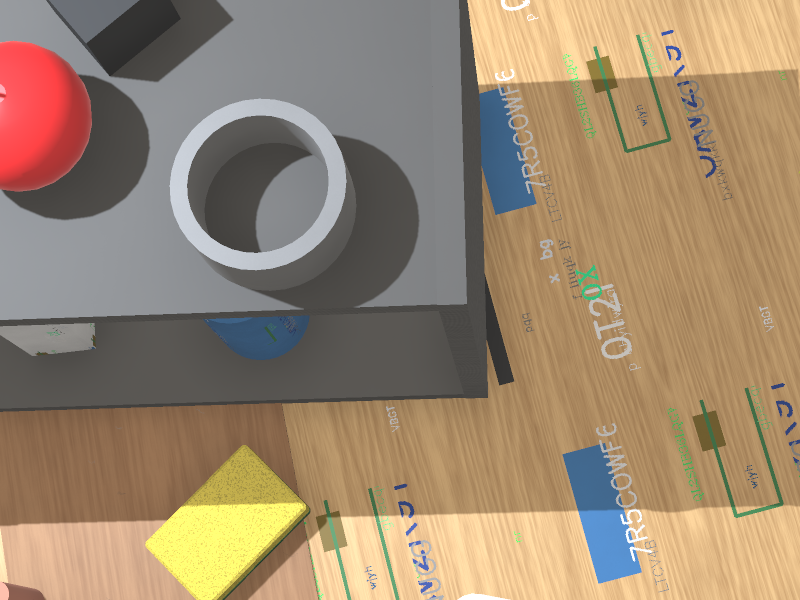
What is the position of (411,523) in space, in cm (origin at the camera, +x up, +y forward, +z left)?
(-15.8, 124.5, -0.8)

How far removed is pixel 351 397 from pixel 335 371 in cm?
2.2

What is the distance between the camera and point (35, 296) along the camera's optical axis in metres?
0.98

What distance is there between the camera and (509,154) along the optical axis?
129.9cm

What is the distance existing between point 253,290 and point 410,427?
31.5 centimetres

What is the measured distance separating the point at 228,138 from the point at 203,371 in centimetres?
33.5

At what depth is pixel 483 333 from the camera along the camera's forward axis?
121.0cm

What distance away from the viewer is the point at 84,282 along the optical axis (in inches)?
38.70

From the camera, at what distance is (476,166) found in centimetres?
118.9

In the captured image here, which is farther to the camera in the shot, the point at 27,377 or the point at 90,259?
the point at 27,377

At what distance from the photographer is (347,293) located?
96.9 centimetres

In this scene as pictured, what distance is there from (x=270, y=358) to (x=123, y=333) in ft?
0.37

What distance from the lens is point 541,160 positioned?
4.251 feet

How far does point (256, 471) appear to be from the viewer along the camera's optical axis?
1.24 m

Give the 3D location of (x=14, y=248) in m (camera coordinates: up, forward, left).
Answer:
(0.029, 0.991, 0.217)

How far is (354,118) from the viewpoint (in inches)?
39.00

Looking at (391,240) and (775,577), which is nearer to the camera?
(391,240)

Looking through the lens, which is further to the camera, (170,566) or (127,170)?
(170,566)

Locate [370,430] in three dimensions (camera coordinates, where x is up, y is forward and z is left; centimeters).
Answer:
(-9.3, 126.3, 2.1)

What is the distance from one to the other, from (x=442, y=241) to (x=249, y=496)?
0.34 metres

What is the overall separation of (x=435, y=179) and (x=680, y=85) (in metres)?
0.38
